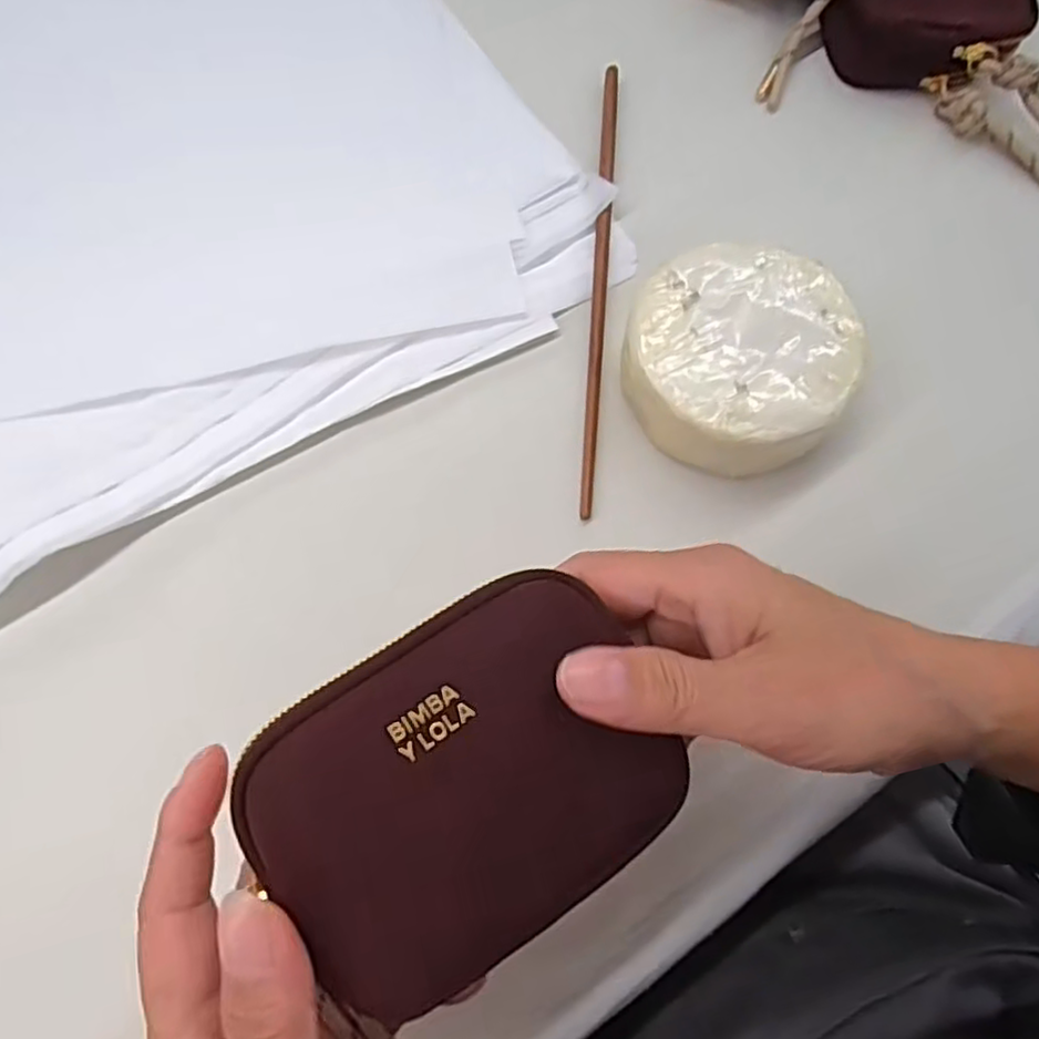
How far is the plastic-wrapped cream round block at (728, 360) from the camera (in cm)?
31.6
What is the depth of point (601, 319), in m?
0.35
